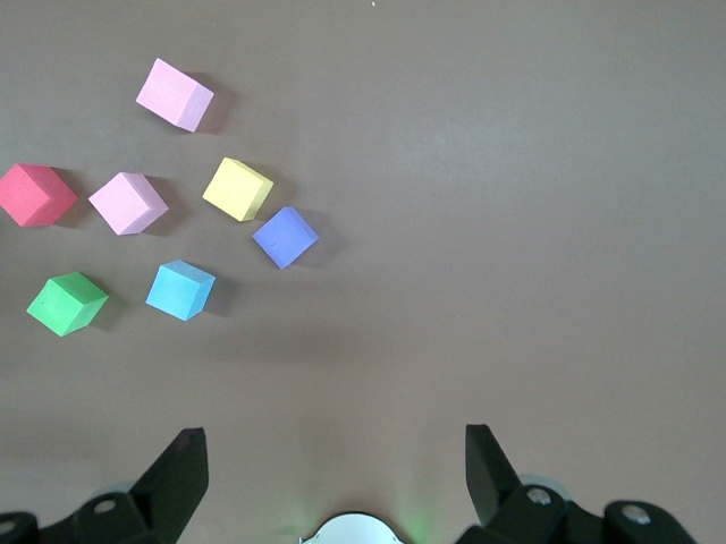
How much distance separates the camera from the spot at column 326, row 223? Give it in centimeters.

64.1 centimeters

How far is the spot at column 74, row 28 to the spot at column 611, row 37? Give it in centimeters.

74.0 centimeters

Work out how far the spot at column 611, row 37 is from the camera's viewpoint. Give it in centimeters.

58.7 centimeters

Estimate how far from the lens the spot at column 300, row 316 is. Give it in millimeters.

665 millimeters

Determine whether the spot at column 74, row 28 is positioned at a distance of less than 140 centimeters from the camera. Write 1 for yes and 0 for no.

1

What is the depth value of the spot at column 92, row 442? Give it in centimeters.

71.1 centimeters

